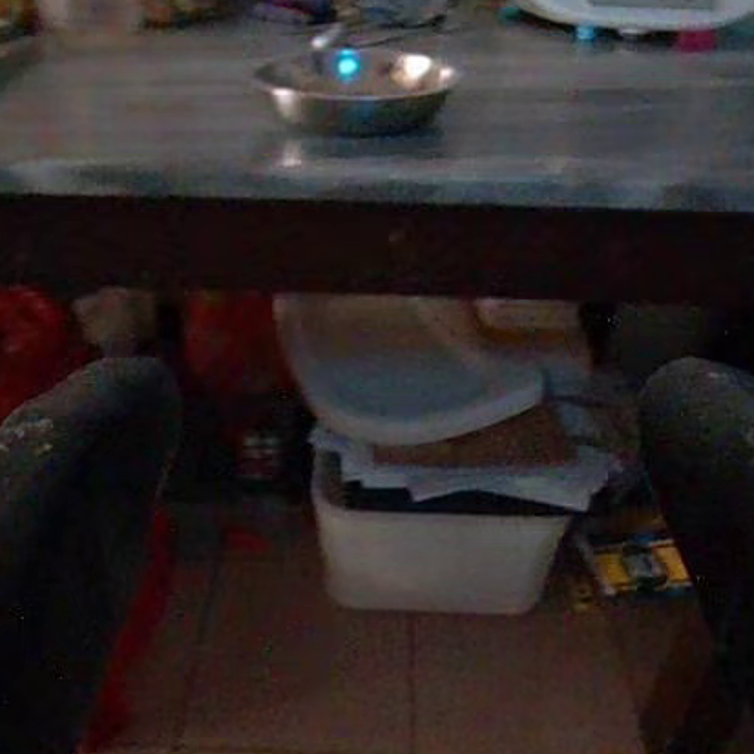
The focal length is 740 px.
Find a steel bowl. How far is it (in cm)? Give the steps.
Position in the image: (402, 101)
Opposite edges: (265, 92), (448, 92)
Size in the image = 448 - 265 = 183 px
True size ≈ 11.4 cm
Distance = focal length * true size / size in the image = 740 * 11.4 / 183 = 46.1 cm
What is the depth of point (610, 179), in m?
0.42
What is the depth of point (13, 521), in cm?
6.3
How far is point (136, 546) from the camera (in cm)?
8.4
